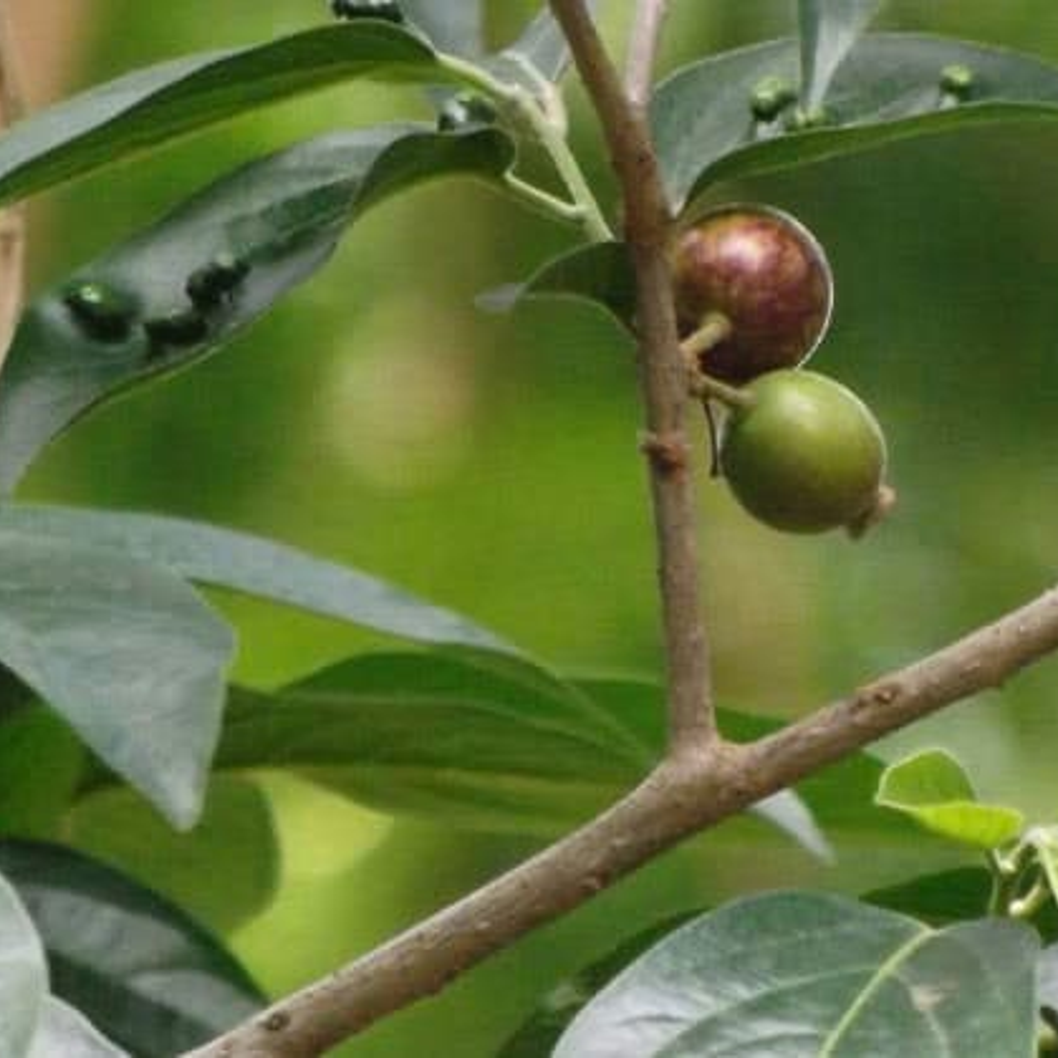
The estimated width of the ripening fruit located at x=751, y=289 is 0.7 inches.
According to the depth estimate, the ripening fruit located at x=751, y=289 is 19.1 inches from the camera.
